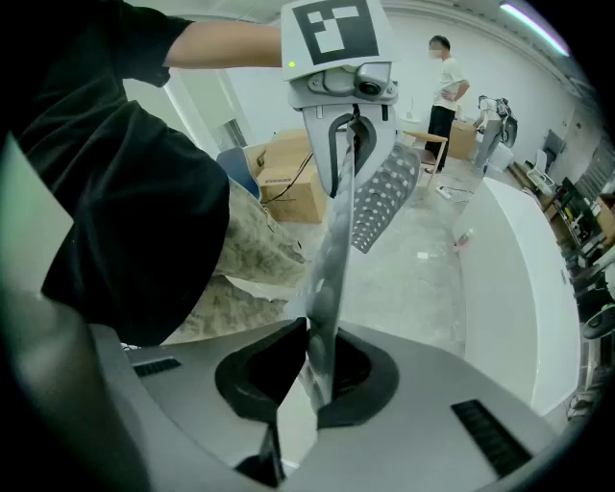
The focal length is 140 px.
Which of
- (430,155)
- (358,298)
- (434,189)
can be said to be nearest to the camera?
(358,298)

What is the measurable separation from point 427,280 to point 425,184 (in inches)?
49.40

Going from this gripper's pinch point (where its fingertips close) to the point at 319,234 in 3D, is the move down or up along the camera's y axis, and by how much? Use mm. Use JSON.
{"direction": "up", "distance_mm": 144}

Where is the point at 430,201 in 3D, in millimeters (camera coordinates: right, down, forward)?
(1304, -475, 1267)

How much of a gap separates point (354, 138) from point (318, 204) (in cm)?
111.9

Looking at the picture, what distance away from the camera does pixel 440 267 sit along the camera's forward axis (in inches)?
35.50

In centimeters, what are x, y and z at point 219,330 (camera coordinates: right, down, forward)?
(-21.0, 19.7, 27.8)

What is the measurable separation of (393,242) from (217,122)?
2.84 metres

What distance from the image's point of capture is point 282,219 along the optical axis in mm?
1412

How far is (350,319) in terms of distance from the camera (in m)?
0.86

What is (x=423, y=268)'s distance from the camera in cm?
93.3

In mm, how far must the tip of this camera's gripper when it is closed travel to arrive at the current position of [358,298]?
936

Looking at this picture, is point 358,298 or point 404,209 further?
point 404,209

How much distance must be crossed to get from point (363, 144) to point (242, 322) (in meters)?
0.45

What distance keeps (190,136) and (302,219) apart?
200.4 cm

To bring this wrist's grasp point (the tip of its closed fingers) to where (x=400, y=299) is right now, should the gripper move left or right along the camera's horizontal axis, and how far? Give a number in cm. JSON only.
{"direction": "right", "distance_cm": 61.8}

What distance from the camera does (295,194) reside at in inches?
44.91

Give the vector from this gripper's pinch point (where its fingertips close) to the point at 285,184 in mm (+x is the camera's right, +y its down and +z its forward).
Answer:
(-183, -537, 980)

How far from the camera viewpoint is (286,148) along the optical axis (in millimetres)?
1187

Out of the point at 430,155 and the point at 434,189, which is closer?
the point at 430,155

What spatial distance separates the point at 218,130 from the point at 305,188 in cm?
203.5

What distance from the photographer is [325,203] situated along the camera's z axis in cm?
141.9

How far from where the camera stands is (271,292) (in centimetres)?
106.1

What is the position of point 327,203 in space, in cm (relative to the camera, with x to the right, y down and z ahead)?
(17.6, -43.3, 145.2)

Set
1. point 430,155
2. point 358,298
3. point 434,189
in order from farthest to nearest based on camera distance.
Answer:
point 434,189
point 430,155
point 358,298

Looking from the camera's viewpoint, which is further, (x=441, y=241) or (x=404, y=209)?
(x=404, y=209)

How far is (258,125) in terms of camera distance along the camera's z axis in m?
1.99
